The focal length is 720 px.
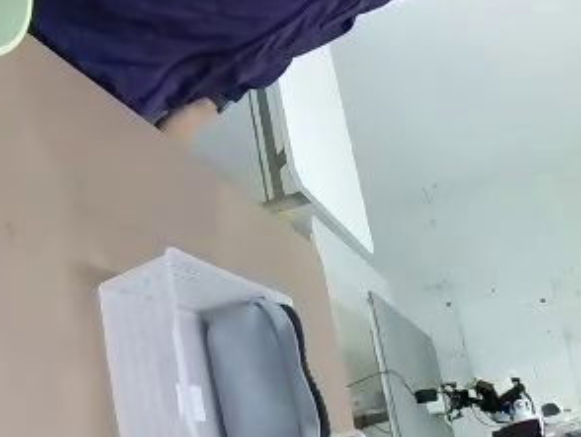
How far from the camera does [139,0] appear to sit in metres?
0.686

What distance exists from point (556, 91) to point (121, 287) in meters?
3.007

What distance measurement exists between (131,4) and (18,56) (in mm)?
165

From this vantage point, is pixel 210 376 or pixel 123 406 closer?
pixel 123 406

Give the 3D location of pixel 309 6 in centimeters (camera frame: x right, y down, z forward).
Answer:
(1.7, -22.2, 73.1)

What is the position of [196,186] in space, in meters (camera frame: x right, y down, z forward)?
(-0.111, -0.038, 0.843)

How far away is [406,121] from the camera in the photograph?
3350 mm

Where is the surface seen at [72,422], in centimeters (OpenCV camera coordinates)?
(-16.1, 14.4, 49.3)

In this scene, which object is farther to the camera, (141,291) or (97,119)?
(97,119)

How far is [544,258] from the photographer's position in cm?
354.4

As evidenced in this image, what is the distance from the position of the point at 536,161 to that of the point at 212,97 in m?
3.192

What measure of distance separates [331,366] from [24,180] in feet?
2.388

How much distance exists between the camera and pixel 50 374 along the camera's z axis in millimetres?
487

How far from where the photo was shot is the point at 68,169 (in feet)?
1.935

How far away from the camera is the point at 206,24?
714mm

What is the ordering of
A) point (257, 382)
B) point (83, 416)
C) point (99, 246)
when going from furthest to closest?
point (257, 382) → point (99, 246) → point (83, 416)

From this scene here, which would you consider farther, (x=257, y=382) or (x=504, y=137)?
(x=504, y=137)

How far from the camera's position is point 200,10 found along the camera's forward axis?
0.699 metres

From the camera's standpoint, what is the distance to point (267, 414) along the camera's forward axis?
0.655 meters

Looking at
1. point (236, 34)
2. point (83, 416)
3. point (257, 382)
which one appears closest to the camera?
point (83, 416)

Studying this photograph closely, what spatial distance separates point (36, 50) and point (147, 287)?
229 mm

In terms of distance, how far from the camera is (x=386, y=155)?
11.806 ft

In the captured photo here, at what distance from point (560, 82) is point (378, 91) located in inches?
33.13
